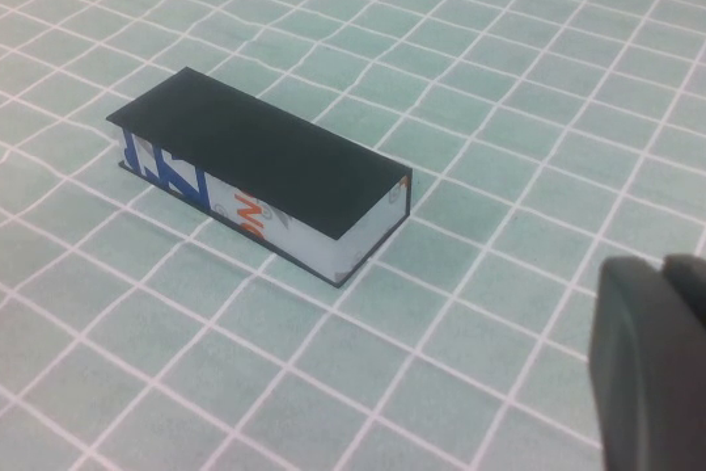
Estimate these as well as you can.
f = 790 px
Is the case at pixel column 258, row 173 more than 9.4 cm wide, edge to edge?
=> no
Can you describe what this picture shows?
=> A long rectangular box with a dark top and white sides printed in blue and orange lies on a pale green grid-patterned surface, with part of a dark gripper at the right edge.
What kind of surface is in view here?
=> A pale green surface with a white grid
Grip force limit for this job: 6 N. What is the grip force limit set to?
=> The grip force limit is set to 6 N.
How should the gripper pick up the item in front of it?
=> Gently, across its narrow width
